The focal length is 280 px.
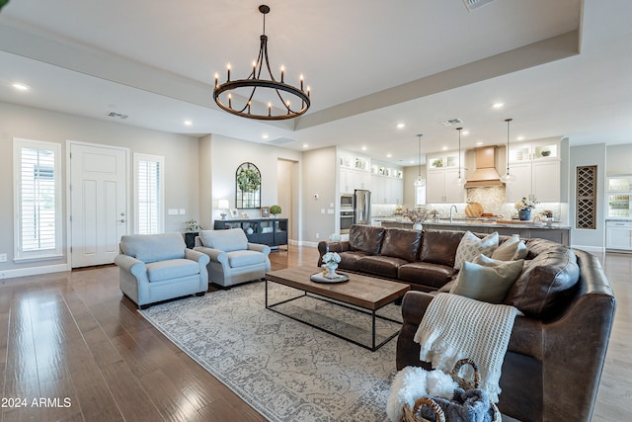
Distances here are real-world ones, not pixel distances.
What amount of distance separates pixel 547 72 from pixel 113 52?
5.48 meters

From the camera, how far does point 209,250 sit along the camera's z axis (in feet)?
13.7

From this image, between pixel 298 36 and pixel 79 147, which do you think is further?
pixel 79 147

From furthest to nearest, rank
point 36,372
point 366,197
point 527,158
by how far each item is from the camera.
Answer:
point 366,197 > point 527,158 > point 36,372

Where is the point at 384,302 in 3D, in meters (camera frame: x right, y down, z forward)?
(0.58, 0.78, 2.40)

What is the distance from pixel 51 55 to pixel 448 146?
8127mm

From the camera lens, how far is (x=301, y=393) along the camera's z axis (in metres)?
1.86

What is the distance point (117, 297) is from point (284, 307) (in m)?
2.29

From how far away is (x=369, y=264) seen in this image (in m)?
3.88

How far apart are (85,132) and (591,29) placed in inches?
296

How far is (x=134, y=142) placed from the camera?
605 cm

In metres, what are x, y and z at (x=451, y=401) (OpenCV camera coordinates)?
(0.60, 0.84, 1.25)

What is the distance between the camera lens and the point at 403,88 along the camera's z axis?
14.6 feet

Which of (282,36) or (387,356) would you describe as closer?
(387,356)

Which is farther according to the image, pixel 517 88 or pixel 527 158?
pixel 527 158

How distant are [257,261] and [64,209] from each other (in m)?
3.90

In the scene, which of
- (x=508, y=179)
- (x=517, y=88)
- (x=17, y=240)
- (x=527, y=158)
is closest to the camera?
(x=517, y=88)

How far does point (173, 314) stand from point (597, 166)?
1038 centimetres

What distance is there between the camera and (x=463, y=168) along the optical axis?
802 centimetres

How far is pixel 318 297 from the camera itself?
12.2 ft

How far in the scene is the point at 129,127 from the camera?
5980 millimetres

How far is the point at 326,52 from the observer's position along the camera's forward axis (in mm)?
3598

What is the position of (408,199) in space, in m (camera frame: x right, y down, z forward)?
(3.87, -0.50, 11.90)
